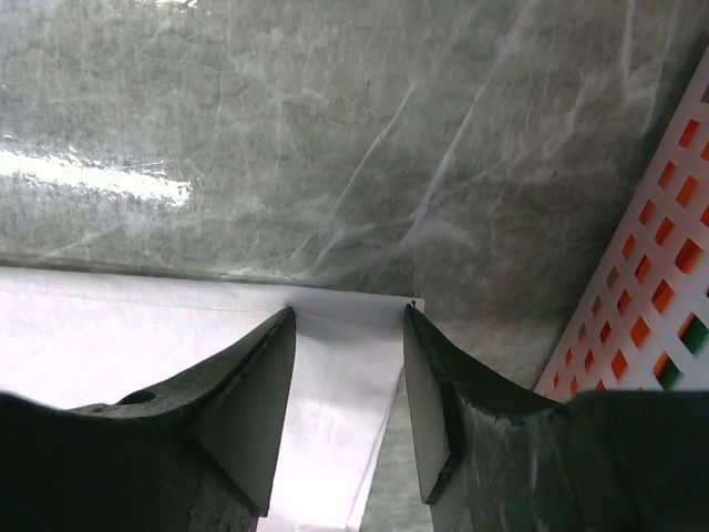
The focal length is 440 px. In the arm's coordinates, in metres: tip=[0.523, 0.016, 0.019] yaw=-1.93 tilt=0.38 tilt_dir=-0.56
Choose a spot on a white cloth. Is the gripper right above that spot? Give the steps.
White cloth: at (86, 338)
Spot straight below the gripper: (347, 312)
Error right in the picture ≈ -0.091 m
Error up in the picture ≈ -0.006 m
Picture right, in the arm's axes = (cos(yaw), sin(yaw)) = (cos(-1.93), sin(-1.93)) = (-0.352, -0.936)
Picture up, in the arm's axes = (-sin(yaw), cos(yaw)) = (0.936, -0.352)
Move = error right × picture right + error up × picture up = -0.091 × (-0.352, -0.936) + (-0.006) × (0.936, -0.352) = (0.026, 0.087) m
Target = tip + move = (0.523, 0.016) + (0.026, 0.087) = (0.549, 0.103) m
Length of the move = √(0.026² + 0.087²) = 0.091 m
Lined up (within 0.02 m)? 0.091 ≥ 0.02, so no
